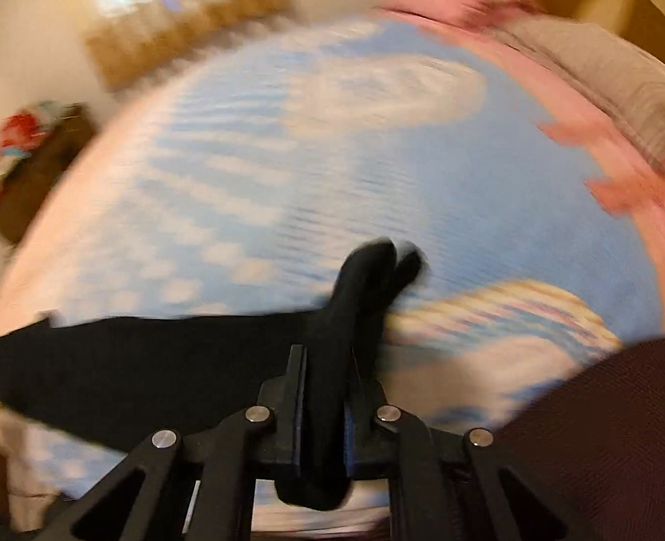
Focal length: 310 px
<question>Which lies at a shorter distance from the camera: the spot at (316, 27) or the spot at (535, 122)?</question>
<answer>the spot at (535, 122)</answer>
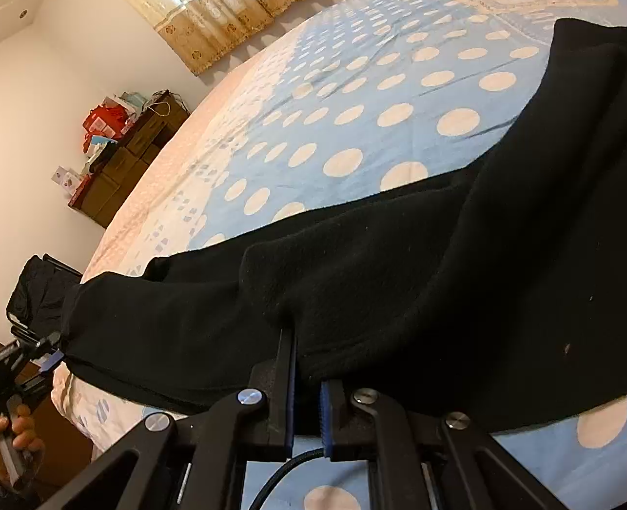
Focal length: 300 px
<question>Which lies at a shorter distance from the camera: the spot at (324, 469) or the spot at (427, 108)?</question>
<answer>the spot at (324, 469)</answer>
